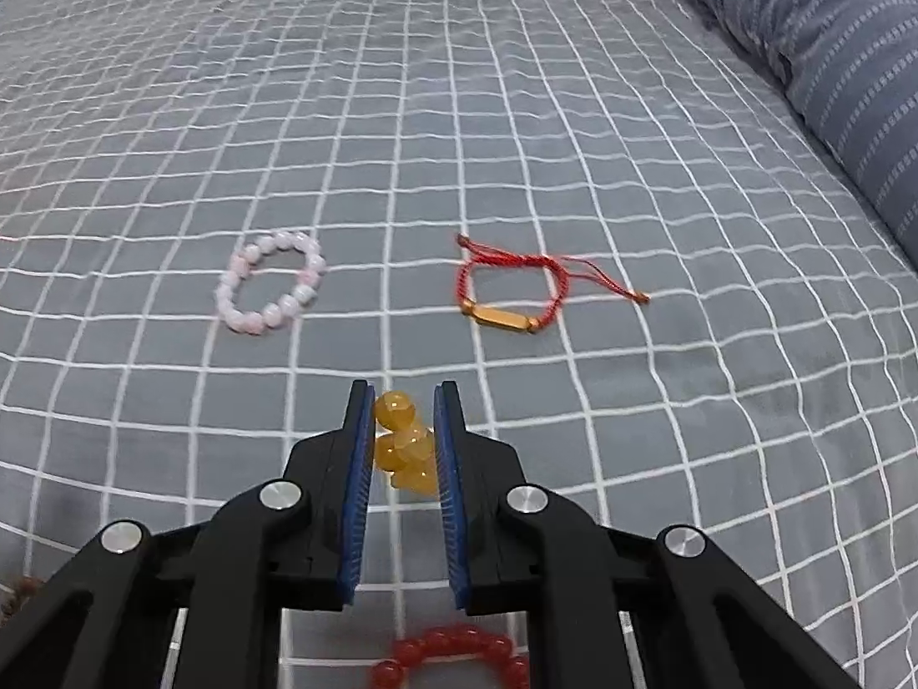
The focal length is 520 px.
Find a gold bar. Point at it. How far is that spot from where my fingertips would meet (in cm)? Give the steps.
Where the fingertips would meet: pixel (413, 413), depth: about 12.9 cm
Gold bar: pixel (495, 318), depth: about 28.2 cm
Ahead = object depth - fingertip depth = 28.2 - 12.9 = 15.3 cm
Right of the fingertips: about 4.6 cm
Down from the fingertips: about -1.1 cm
Distance = sqrt(ahead^2 + right^2 + down^2) = sqrt(15.3^2 + 4.6^2 + (-1.1)^2) = 16.0 cm
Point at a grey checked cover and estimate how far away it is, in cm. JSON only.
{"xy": [379, 81], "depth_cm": 49.1}
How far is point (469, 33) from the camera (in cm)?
57.2
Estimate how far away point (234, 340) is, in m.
0.277
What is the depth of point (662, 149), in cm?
40.8
